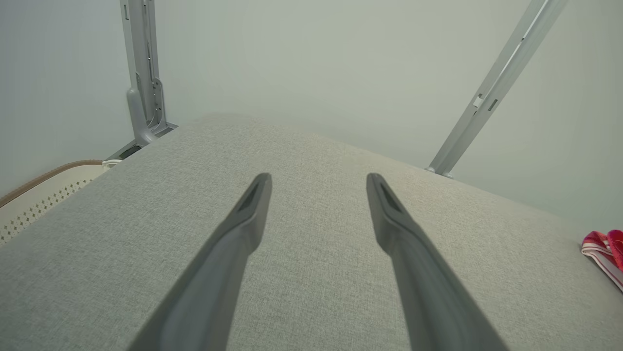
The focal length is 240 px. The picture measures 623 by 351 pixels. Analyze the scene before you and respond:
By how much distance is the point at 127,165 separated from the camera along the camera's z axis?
0.310 m

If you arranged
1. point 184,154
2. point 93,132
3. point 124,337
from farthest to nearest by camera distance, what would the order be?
1. point 93,132
2. point 184,154
3. point 124,337

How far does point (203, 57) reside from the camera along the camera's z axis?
0.728 meters

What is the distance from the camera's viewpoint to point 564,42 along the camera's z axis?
53.9cm

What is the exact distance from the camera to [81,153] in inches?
21.88

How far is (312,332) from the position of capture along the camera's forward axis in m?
0.195

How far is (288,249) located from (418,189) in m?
0.262

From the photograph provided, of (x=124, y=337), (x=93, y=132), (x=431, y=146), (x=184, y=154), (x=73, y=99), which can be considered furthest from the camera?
(x=431, y=146)

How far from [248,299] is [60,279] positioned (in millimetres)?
156

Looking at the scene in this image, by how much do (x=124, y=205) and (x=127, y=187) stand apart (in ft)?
0.102

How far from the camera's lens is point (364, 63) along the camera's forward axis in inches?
25.81

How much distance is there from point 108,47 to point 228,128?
1.417ft

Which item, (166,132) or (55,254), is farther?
(166,132)

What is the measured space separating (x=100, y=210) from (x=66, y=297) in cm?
9.3

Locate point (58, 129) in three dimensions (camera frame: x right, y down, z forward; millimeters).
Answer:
(-546, -81, 485)

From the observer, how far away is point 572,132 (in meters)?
0.638

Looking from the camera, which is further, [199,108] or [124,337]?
[199,108]

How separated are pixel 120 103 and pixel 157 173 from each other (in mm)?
519

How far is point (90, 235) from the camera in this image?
21.7cm

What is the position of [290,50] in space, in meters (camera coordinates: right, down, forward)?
(-0.058, -0.335, 0.674)

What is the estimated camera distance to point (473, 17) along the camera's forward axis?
1.823ft

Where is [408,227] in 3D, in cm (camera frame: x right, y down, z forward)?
(3.1, 1.9, 7.5)

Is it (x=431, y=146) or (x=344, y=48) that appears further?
(x=431, y=146)
